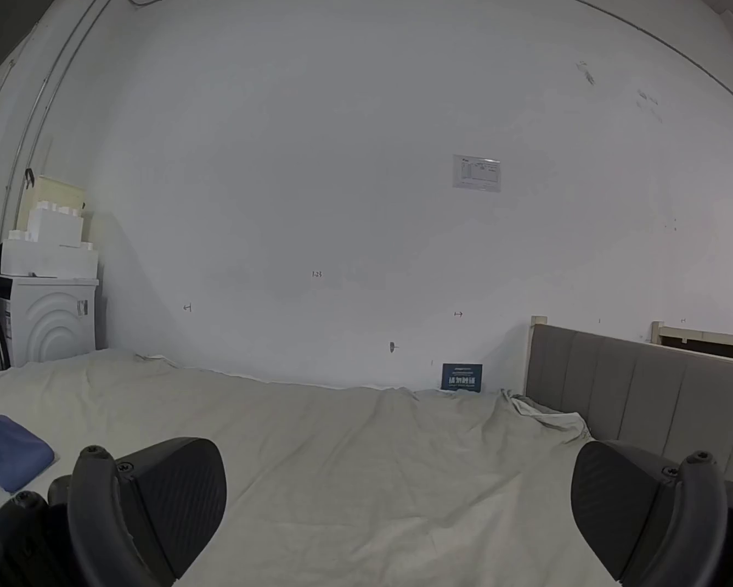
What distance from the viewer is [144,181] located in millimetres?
1378

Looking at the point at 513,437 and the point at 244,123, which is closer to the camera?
the point at 513,437

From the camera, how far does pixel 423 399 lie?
1102 millimetres

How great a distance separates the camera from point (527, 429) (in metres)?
0.755

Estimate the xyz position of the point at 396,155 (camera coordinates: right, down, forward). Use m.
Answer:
(0.123, -0.616, 1.302)

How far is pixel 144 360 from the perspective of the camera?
1.177 m

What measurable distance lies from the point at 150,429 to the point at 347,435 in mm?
529

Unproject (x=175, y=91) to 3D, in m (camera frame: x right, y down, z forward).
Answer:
(-1.154, -1.151, 1.357)

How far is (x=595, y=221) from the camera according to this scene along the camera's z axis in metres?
1.244

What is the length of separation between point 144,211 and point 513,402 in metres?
1.947

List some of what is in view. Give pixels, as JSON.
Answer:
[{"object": "bed", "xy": [118, 407]}]

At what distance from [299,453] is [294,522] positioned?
0.769 feet

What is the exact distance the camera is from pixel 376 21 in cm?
130.1

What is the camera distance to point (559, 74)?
125.0 centimetres

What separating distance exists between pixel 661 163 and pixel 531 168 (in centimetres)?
104.0

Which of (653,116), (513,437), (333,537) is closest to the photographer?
(333,537)

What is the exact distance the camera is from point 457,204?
4.227 ft
